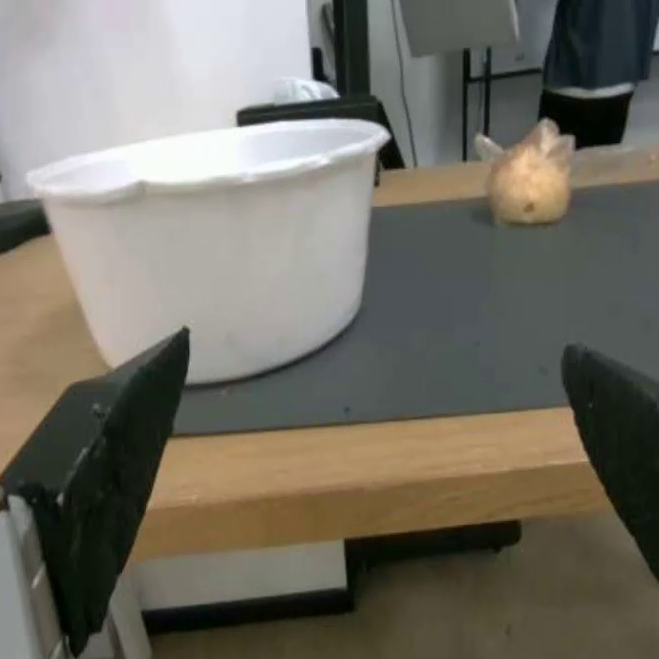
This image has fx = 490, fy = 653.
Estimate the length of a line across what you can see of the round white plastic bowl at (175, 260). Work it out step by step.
Physical span: about 17.9 cm
Edge pixels: (70, 274), (367, 237)
Apparent span = sqrt((367 - 70)^2 + (274 - 237)^2) = 299 px
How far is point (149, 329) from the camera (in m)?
0.27
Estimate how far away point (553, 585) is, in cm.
114.1
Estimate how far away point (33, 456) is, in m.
0.08
